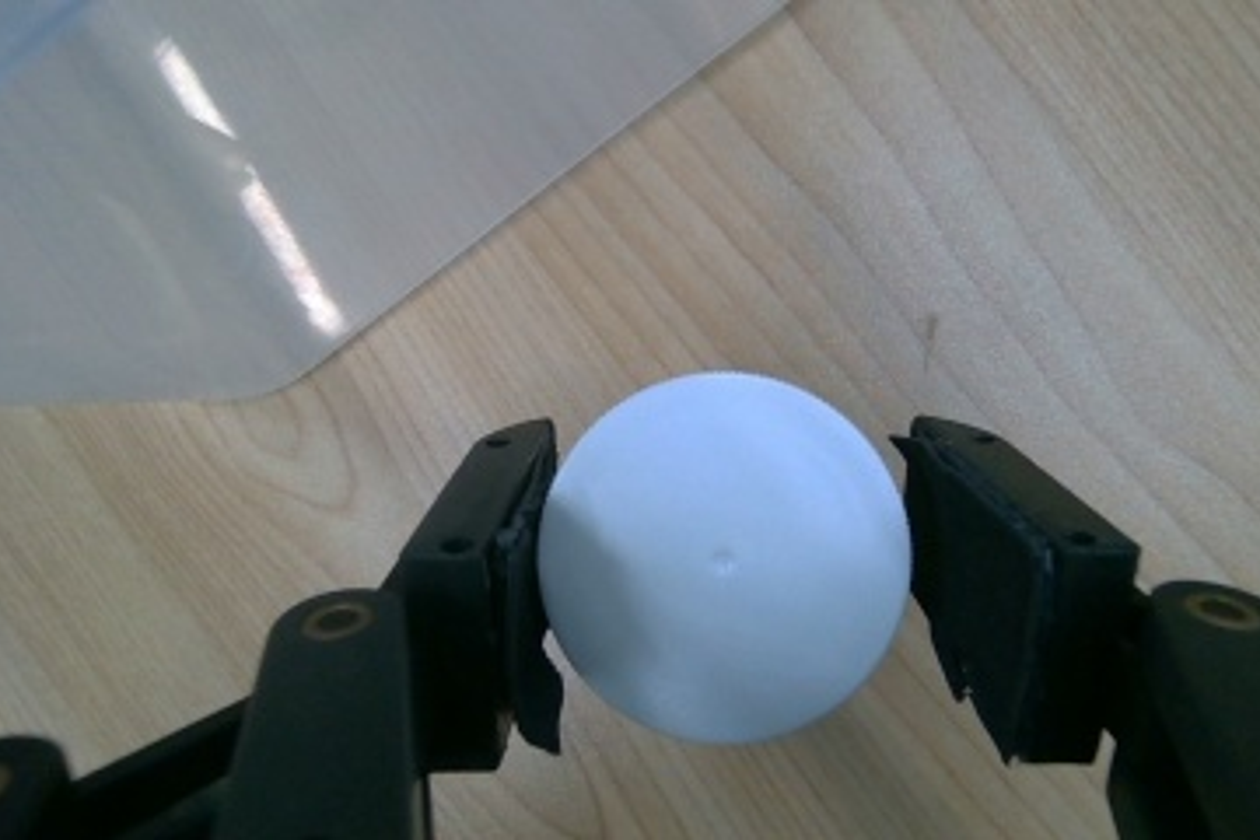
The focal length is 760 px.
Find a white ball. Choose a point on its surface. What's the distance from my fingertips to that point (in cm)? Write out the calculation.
Where the fingertips would meet: at (730, 464), depth ≈ 11.2 cm
White ball: at (726, 533), depth ≈ 7.0 cm
Forward = object depth - fingertip depth = 7.0 - 11.2 = -4.2 cm
Right of the fingertips ≈ -0.4 cm
Down from the fingertips ≈ 0.4 cm
Total distance = √(forward² + right² + down²) = √((-4.2)² + (-0.4)² + 0.4²) = 4.2 cm
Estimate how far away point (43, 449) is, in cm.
14.0
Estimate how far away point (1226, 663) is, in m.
0.06
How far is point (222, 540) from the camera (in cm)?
13.9
